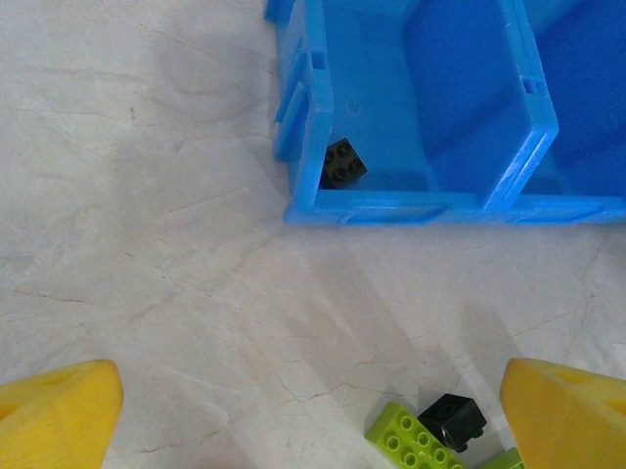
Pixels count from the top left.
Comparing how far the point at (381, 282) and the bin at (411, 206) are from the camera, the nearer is the bin at (411, 206).
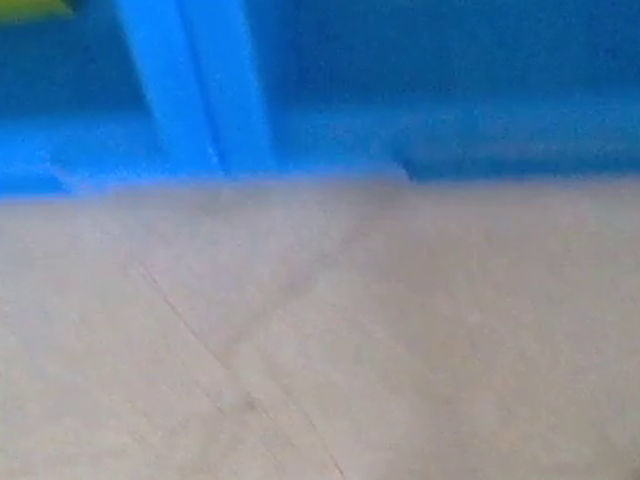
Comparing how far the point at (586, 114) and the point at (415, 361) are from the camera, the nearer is the point at (586, 114).
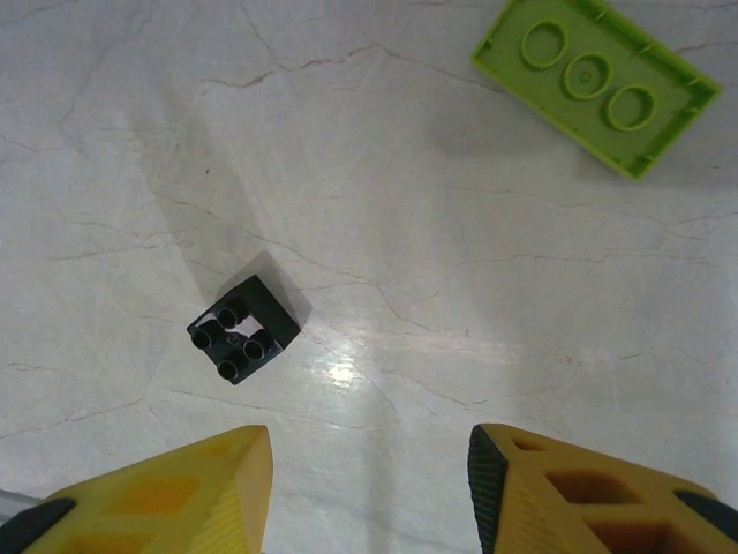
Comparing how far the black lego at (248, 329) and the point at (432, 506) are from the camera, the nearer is the black lego at (248, 329).
